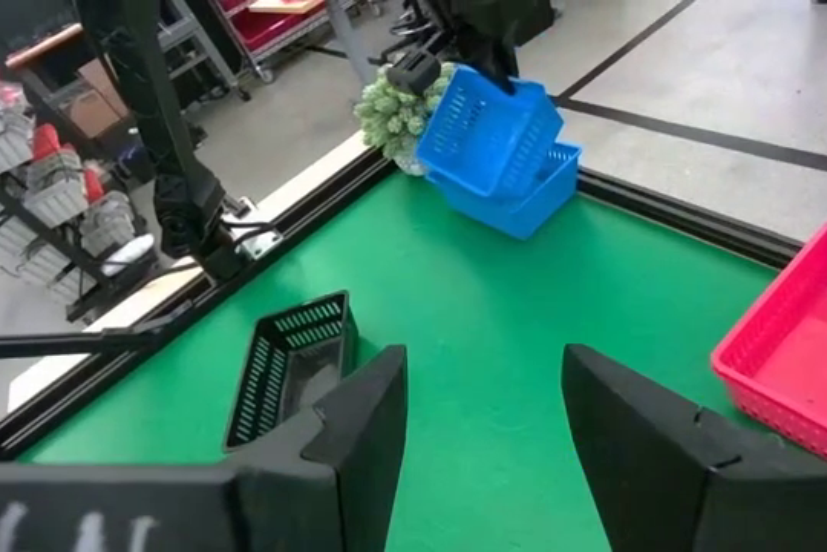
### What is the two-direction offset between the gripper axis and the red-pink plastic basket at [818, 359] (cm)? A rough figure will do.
25 cm right, 12 cm down.

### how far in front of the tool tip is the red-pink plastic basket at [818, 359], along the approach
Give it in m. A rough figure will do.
0.21 m.

